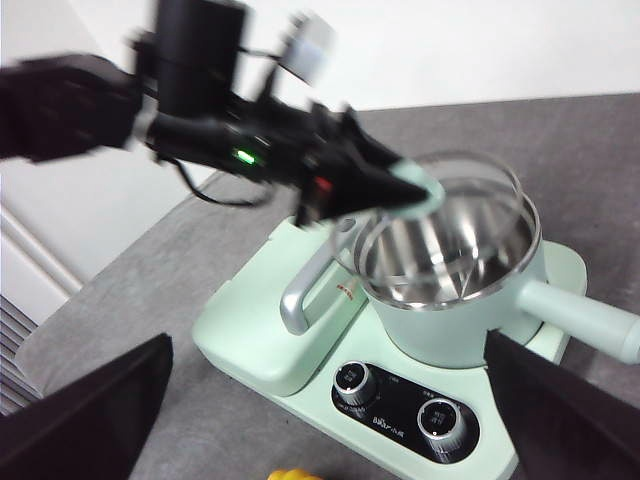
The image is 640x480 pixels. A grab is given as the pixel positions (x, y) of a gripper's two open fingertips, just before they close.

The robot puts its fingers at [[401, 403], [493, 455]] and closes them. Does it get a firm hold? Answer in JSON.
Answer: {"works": true}

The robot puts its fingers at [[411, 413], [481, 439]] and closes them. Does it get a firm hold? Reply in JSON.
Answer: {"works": true}

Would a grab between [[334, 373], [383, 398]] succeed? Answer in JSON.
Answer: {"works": true}

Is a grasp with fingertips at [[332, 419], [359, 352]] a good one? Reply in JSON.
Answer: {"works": false, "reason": "blocked"}

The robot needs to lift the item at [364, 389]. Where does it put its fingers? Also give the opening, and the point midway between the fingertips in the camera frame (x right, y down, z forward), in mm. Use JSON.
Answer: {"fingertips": [[340, 355], [376, 423]], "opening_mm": 80, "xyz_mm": [26, 132, 400]}

